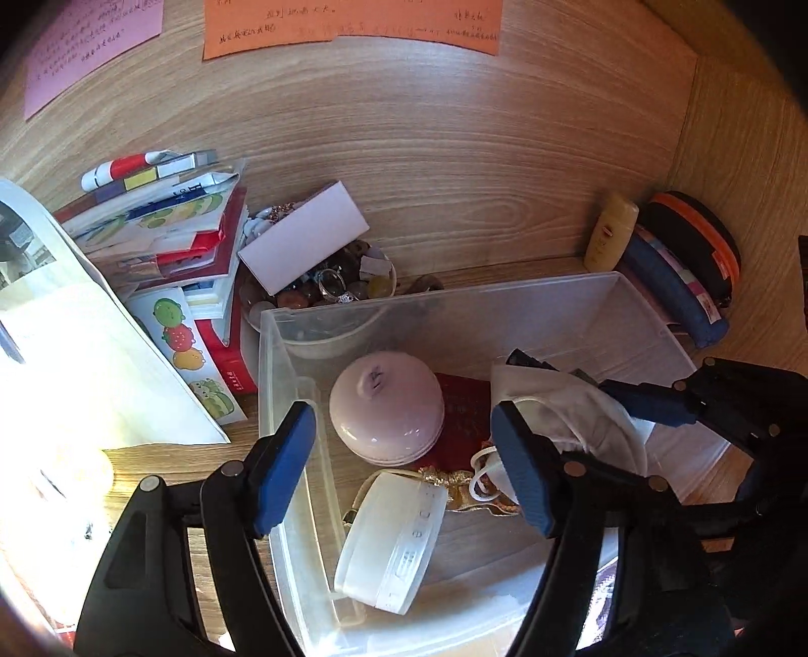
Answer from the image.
| the pale pink round lidded case located at x=386, y=410 real width | 0.062 m |
| deeper of the pale pink round lidded case located at x=386, y=410 and the white round plastic container located at x=391, y=535 | The pale pink round lidded case |
| farther of the yellow tube located at x=609, y=233 and the red printed packet located at x=462, y=419 | The yellow tube |
